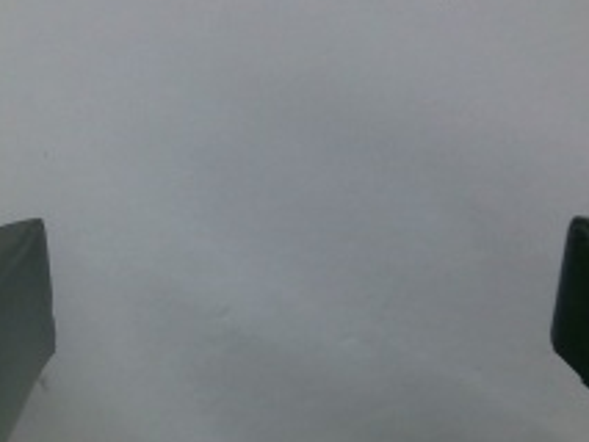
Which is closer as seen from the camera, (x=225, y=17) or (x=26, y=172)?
(x=26, y=172)

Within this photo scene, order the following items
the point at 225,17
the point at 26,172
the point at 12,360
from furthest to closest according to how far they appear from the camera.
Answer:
the point at 225,17
the point at 26,172
the point at 12,360

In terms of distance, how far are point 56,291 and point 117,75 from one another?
0.218ft

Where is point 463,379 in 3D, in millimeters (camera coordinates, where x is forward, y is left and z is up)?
(133, -36, -34)

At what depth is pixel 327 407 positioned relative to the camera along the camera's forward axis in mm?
128

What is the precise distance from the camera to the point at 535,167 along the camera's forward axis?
16.4 centimetres

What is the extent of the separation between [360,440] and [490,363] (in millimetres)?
34

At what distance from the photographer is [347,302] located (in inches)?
5.51

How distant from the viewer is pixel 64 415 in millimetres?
122

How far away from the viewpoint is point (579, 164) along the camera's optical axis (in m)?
0.166

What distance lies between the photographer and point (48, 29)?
17.4cm

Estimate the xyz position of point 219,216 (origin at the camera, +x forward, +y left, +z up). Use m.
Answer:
(0.148, 0.019, 0.001)

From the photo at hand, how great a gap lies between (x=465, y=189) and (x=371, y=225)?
0.028 m

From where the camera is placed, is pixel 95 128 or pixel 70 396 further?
pixel 95 128

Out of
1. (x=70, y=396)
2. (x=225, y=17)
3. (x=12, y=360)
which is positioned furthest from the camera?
(x=225, y=17)

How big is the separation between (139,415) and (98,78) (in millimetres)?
95

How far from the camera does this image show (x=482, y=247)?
0.493ft

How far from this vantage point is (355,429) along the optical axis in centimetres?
12.6

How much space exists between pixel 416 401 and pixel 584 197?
0.072 metres

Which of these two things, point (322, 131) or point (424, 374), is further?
point (322, 131)

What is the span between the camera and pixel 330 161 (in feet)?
0.521

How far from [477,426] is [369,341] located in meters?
0.028

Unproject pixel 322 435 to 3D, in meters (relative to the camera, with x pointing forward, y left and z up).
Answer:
(0.125, -0.005, -0.044)
